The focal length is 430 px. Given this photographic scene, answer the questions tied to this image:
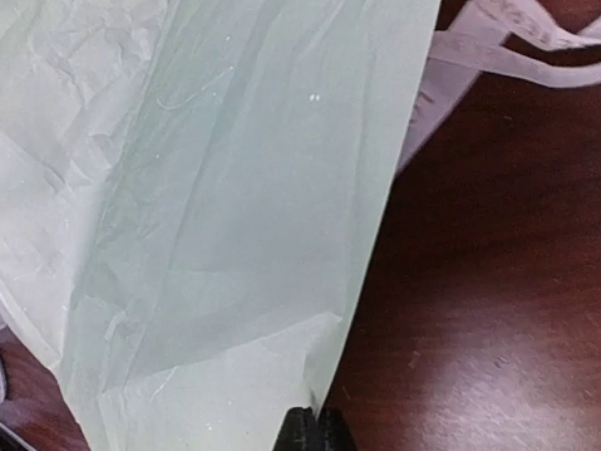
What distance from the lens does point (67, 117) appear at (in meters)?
0.286

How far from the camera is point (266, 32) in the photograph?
0.220 m

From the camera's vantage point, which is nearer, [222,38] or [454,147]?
[454,147]

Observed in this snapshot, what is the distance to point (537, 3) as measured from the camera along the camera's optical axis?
15.4 centimetres

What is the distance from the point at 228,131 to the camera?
23.2cm

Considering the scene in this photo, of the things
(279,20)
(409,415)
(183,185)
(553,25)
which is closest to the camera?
(553,25)

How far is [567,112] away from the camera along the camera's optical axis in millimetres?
155

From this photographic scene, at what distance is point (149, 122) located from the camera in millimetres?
262

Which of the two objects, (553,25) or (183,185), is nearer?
(553,25)

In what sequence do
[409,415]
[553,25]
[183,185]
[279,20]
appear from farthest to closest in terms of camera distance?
[183,185] → [279,20] → [409,415] → [553,25]

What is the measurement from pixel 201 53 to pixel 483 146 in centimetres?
17.3

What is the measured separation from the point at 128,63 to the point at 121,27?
33 mm

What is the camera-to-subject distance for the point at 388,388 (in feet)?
0.651

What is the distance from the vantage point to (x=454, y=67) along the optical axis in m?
0.179

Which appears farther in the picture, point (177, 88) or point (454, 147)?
point (177, 88)

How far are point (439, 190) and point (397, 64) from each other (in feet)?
0.198

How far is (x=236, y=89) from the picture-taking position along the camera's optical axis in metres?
0.230

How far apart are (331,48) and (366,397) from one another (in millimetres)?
177

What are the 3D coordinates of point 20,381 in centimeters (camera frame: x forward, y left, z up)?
(43.9, 35.6, -20.4)

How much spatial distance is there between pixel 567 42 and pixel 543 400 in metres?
0.158

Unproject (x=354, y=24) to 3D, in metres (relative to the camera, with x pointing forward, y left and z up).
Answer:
(0.192, -0.026, 0.098)

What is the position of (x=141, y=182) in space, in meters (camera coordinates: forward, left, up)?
(0.265, 0.105, 0.027)

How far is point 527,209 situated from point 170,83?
219 mm
